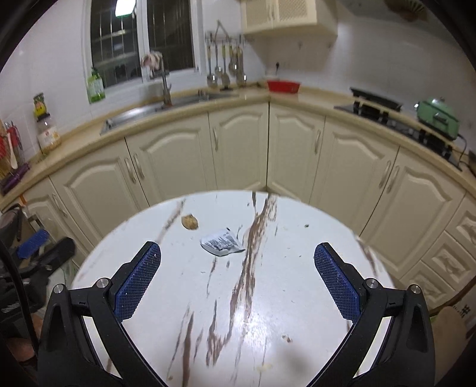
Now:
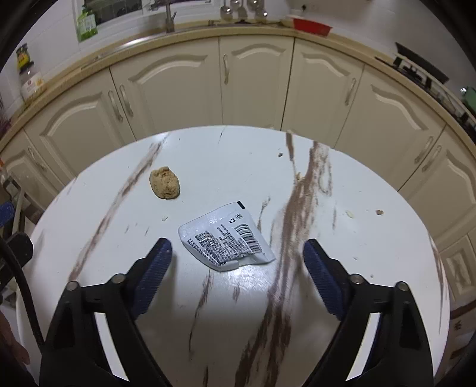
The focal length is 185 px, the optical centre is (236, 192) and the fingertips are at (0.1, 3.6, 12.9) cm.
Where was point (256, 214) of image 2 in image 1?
[236, 232]
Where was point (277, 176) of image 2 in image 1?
[246, 214]
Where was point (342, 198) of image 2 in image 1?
[282, 221]
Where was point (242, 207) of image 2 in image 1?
[229, 230]
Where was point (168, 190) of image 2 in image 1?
[193, 224]
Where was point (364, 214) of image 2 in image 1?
[296, 227]
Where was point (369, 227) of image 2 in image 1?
[298, 233]
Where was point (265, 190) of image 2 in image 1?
[239, 221]
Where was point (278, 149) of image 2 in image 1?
[247, 201]
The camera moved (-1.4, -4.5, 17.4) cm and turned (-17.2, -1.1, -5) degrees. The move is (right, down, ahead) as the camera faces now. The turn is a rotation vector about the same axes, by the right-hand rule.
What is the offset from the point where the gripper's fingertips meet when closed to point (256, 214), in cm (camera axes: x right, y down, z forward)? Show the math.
Same point in image 1: (236, 232)
Lens distortion: small
Without the rotation = (236, 232) rotated by (17.2, 1.1, 5) degrees = (239, 176)
Parallax in y = 176 − 214 = -38 px
Pixels from centre = 176 − 192 = -16 px
Depth = (focal length × move down − pixels from centre × move ahead) ÷ parallax = (185 × (-4.5) − (-16) × 17.4) ÷ (-38) = (-832.5 − (-278.4)) ÷ (-38) = -554.1 ÷ (-38) = 14.6 cm
Right of the camera = (x − centre x) × depth ÷ focal length = (256 − 236) × 14.6 ÷ 185 = 1.6 cm
Down from the camera = (y − centre y) × depth ÷ focal length = (214 − 192) × 14.6 ÷ 185 = 1.7 cm
Offset = (right, down, depth) − fingertips = (1.6, 1.7, 14.6) − (0.1, 3.6, 12.9) = (1.5, -1.9, 1.7) cm
Would the fingertips close on that exact spot? no
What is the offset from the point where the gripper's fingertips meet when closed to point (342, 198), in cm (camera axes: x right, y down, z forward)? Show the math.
Same point in image 1: (282, 221)
Lens distortion: too large to triangulate
Depth by eye ≈ 15.9 cm
Right of the camera ≈ 10.3 cm
Down from the camera ≈ 0.6 cm
Offset = (right, down, depth) − fingertips = (10.3, 0.6, 15.9) − (0.1, 3.6, 12.9) = (10.2, -3.0, 3.0) cm
Would the fingertips close on that exact spot? no
